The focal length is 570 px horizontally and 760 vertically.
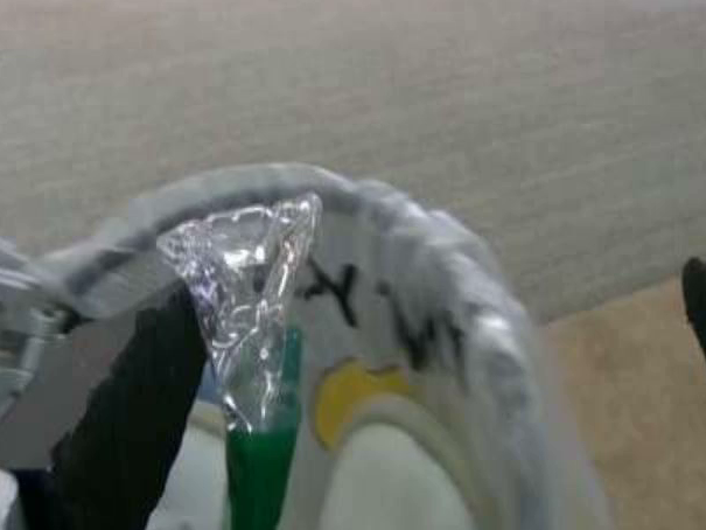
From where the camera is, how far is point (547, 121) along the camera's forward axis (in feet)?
3.778

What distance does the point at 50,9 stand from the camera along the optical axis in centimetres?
193.6

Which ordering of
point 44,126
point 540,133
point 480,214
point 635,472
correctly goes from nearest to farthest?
1. point 635,472
2. point 480,214
3. point 540,133
4. point 44,126

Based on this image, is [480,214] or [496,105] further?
[496,105]

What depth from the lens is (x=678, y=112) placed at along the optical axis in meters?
1.121

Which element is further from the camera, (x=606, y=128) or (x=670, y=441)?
(x=606, y=128)

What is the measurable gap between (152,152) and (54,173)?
18.5 cm

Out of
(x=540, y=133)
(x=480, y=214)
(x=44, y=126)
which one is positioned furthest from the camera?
(x=44, y=126)

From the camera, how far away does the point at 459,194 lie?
38.90 inches

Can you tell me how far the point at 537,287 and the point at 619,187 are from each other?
0.284 meters

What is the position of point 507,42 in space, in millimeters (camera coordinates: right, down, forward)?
(415, -446, 1493)

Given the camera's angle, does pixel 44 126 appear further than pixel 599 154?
Yes

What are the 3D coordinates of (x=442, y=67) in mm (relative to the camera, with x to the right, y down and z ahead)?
(228, -370, 1412)

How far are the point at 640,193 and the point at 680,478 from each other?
485 millimetres

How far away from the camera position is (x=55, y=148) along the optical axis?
1270 millimetres

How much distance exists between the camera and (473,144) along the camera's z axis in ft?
3.638

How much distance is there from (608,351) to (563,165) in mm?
412

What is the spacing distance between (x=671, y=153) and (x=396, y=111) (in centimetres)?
56.2

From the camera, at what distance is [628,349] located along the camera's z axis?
680 millimetres

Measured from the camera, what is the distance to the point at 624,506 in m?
0.536

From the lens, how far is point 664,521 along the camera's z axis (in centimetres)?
51.9

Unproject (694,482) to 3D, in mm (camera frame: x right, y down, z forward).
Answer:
(351, 168, 543)

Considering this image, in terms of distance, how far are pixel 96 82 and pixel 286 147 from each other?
652 mm
